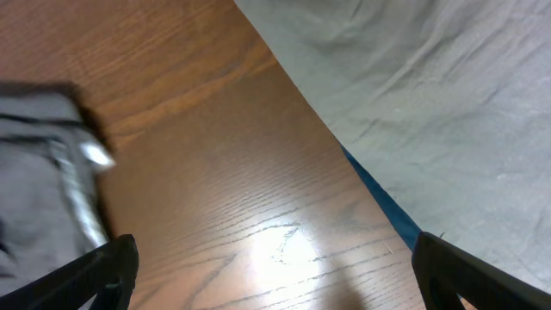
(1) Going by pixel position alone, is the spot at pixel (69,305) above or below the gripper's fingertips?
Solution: below
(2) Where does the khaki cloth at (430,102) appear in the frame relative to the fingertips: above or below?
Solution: above
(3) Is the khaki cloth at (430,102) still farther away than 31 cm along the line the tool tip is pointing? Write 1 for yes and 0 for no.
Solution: 0
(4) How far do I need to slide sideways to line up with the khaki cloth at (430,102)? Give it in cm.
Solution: right by 16.7 cm
